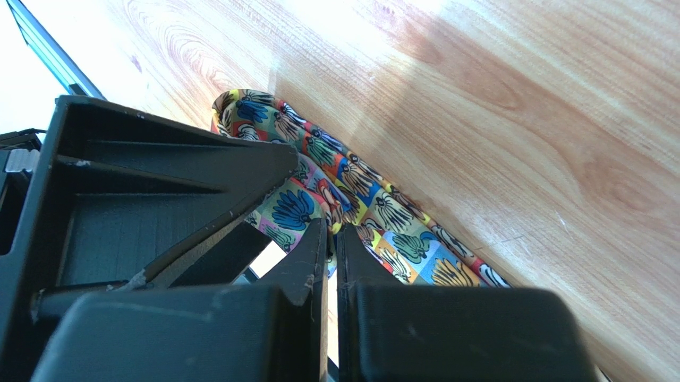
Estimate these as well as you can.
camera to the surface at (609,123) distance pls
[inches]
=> Roughly 3.4 in.
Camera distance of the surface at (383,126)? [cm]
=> Depth: 13.6 cm.
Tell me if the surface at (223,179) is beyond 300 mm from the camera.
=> No.
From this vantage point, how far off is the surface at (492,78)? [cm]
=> 10.0 cm from the camera.
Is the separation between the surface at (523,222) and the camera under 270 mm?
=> Yes.
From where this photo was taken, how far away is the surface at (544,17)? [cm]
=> I'd estimate 8.4 cm.
